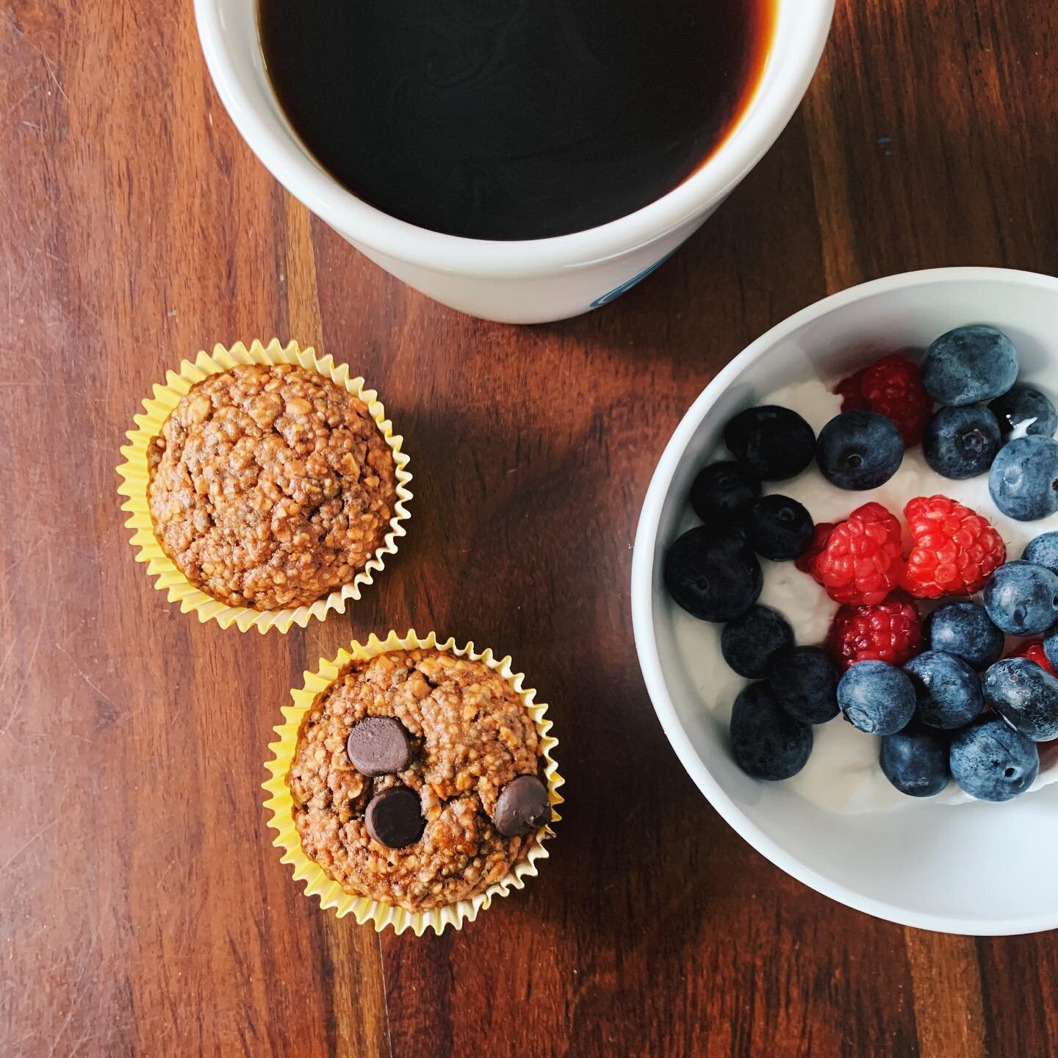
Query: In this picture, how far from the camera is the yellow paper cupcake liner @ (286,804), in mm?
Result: Maybe 279 millimetres.
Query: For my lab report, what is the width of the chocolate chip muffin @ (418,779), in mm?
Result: That'd be about 44 millimetres.
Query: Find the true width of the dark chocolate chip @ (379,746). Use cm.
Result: I'd say 1.1 centimetres.
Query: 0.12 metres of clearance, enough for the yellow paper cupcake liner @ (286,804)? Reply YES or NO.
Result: YES.
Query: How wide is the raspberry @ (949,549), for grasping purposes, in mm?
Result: That'd be about 18 millimetres.
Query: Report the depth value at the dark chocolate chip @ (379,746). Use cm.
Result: The camera is 26.1 centimetres from the dark chocolate chip @ (379,746).
